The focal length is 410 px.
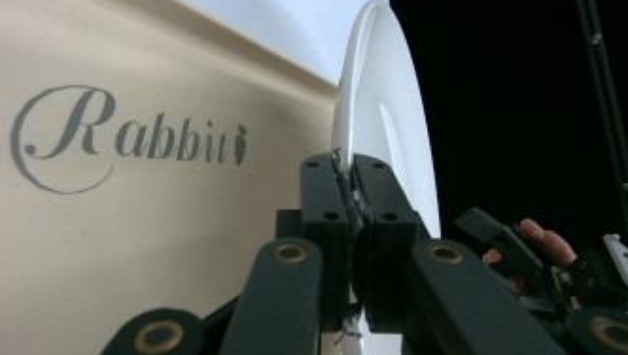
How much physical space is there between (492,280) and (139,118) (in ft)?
0.41

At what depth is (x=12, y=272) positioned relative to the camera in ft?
0.33

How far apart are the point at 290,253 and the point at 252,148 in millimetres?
138

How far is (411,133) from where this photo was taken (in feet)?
0.87

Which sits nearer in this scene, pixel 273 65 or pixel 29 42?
pixel 29 42

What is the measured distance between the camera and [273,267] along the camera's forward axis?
0.07m

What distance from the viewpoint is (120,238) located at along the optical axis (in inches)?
5.12

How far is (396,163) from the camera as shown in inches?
9.88

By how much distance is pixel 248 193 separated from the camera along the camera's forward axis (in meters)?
0.20

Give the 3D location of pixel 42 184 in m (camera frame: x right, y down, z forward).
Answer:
(-0.073, 0.002, 0.109)

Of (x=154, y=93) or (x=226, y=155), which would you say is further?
(x=226, y=155)

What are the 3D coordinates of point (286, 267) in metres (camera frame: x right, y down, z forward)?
(-0.005, 0.015, 0.070)

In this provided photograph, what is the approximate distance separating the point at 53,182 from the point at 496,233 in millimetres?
367

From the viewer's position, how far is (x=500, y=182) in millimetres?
1350

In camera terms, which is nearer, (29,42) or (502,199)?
(29,42)

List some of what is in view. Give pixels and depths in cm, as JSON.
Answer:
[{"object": "plate", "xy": [381, 104], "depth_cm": 24.2}, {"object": "tray", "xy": [95, 246], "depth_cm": 12.2}]

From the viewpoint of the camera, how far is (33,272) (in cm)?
10.5

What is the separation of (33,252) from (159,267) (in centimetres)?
4.5
